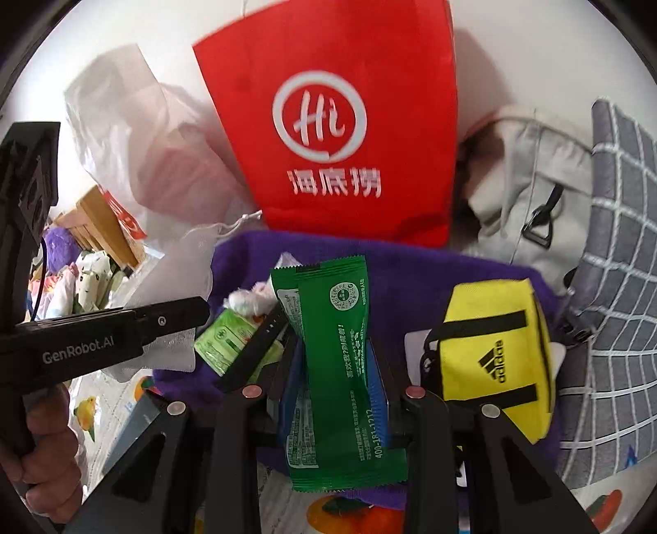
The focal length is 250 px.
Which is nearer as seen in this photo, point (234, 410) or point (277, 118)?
point (234, 410)

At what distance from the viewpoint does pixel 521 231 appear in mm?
186

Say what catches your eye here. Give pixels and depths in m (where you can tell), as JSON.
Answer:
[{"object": "green snack packet", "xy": [335, 369], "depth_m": 0.117}, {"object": "beige backpack", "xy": [525, 180], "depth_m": 0.168}, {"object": "grey checked cushion", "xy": [616, 255]}]

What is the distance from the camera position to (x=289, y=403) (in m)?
0.08

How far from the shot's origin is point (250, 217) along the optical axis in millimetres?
324

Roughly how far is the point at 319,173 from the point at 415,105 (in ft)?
0.36

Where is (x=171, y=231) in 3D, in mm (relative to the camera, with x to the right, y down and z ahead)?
(-204, -61, 266)

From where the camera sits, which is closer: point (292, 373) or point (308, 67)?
point (292, 373)

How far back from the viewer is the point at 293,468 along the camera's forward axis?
9.3cm

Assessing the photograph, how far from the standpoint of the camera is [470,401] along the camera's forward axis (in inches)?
4.61

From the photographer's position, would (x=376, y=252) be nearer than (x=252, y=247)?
Yes

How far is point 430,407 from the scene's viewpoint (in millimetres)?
69

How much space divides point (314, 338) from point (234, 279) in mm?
181

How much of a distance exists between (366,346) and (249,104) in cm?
22.6

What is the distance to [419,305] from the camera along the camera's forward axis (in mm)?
225

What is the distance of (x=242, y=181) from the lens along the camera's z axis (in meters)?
0.31

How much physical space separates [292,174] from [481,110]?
0.23 metres

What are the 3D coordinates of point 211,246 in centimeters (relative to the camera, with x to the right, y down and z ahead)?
(-8.3, -2.2, 15.7)
